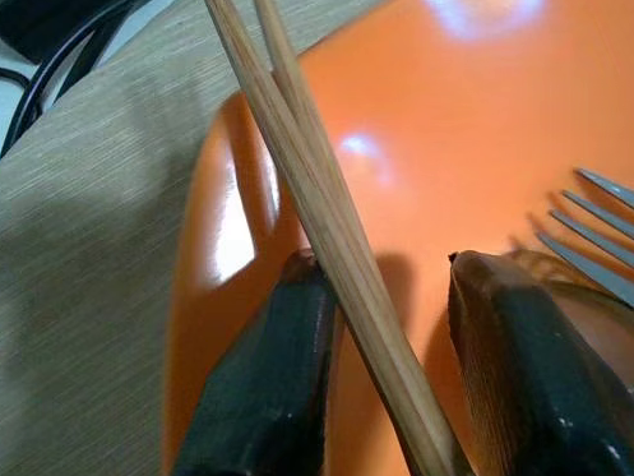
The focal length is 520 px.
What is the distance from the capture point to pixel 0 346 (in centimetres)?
18.4

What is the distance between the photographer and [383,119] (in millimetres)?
133

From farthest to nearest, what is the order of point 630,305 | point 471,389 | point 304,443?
point 630,305 > point 471,389 > point 304,443

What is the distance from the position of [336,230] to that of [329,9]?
0.523 feet

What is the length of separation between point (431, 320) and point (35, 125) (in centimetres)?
17.6

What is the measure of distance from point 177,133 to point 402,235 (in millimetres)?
111

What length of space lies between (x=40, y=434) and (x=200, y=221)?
0.096m

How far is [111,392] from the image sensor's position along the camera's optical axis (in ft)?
0.543

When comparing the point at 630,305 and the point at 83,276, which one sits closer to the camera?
the point at 630,305

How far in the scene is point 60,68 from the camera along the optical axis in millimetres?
256

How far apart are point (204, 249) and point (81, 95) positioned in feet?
0.418

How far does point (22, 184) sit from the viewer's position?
201 millimetres

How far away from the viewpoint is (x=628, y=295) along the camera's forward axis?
0.126 m

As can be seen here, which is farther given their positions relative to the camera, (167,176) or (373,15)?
(167,176)

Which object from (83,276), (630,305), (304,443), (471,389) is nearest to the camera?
(304,443)

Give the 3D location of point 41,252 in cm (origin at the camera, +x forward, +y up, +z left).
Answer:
(19.4, -0.5, 10.0)

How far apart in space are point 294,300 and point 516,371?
31mm

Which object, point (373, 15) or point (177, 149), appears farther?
point (177, 149)

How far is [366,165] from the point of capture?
0.438ft

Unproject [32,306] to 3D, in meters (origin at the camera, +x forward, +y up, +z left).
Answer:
(0.186, -0.024, 0.099)

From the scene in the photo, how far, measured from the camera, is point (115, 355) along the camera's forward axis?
0.170 m

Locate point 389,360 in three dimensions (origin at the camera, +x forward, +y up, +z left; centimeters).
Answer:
(7.8, -1.9, -1.1)

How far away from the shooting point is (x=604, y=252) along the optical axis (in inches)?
5.27
